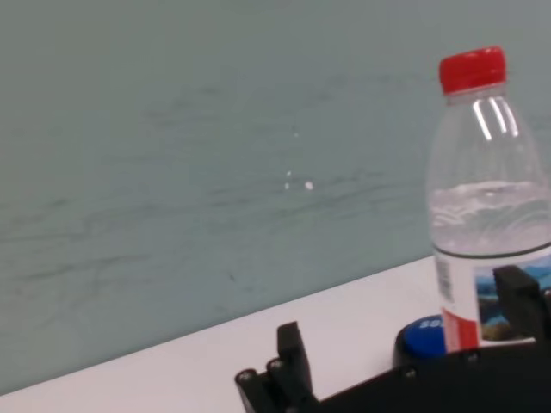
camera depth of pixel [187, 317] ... 54.3 centimetres
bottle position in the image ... [485, 215]
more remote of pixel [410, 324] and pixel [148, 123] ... pixel [148, 123]
